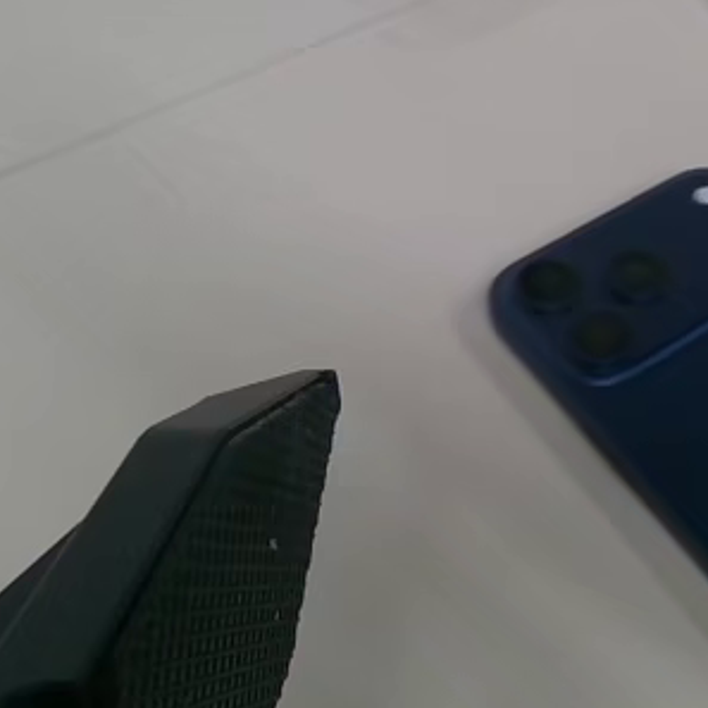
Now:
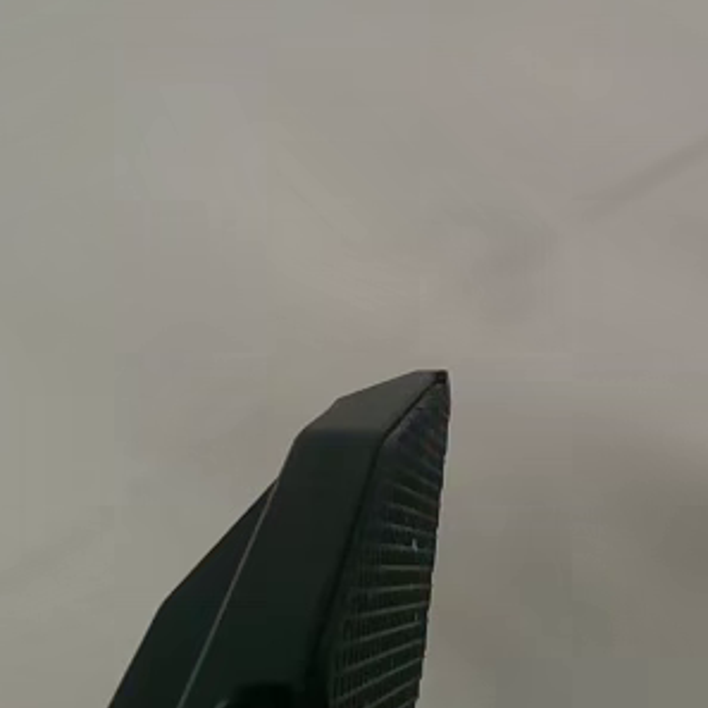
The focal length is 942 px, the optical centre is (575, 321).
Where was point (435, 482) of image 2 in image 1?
on the gripper
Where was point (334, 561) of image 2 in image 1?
on the gripper
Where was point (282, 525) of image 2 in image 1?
on the gripper
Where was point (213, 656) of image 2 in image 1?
on the gripper
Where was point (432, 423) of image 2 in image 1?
on the gripper
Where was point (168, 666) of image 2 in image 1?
on the gripper
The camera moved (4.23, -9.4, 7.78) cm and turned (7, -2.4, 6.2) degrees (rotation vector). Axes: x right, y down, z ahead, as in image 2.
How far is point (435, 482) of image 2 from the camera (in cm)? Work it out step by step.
Same point in image 1: it moves with the camera, so can't triangulate
Depth ≈ 9.2 cm
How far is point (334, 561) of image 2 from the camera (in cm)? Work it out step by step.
Same point in image 1: it moves with the camera, so can't triangulate
Depth ≈ 6.4 cm
